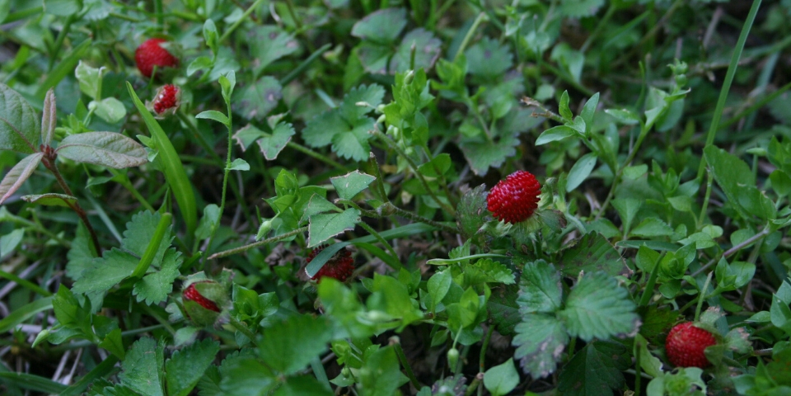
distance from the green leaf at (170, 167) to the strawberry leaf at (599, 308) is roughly 11.1 cm
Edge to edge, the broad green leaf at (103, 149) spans 0.8 cm.
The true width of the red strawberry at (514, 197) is 1.2 cm.
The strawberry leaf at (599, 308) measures 1.4 cm across.
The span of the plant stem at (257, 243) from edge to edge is 0.1 cm.
